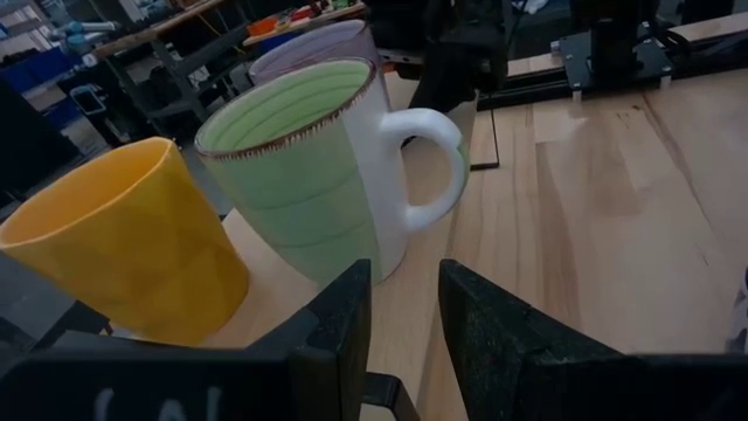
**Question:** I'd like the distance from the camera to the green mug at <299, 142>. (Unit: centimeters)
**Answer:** 13.8 centimeters

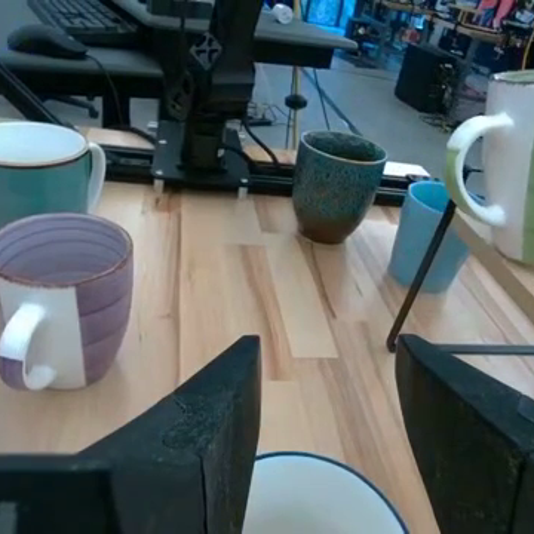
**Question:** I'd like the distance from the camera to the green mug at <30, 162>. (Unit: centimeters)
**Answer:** 35.3 centimeters

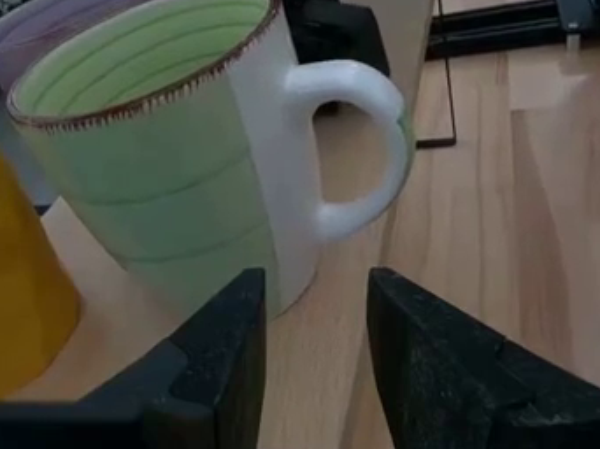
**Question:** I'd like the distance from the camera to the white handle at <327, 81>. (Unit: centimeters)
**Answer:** 16.0 centimeters

